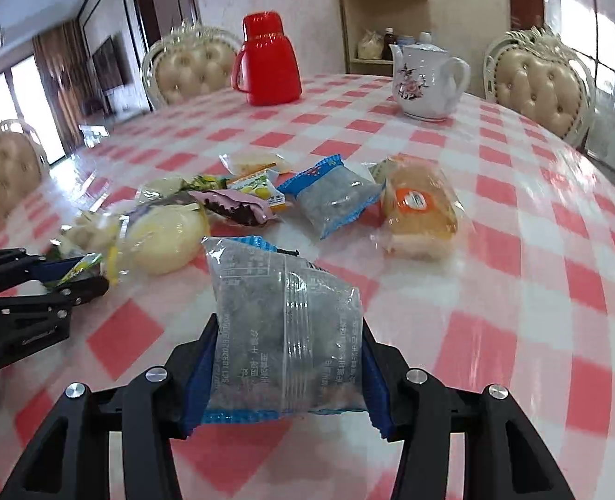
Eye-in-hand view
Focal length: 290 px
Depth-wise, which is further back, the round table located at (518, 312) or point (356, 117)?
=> point (356, 117)
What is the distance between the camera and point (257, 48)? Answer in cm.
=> 50.8 centimeters
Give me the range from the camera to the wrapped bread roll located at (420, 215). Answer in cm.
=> 18.6 centimeters
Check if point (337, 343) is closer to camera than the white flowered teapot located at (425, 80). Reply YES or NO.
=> YES
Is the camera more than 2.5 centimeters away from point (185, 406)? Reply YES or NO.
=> YES
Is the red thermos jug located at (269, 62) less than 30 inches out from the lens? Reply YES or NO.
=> YES
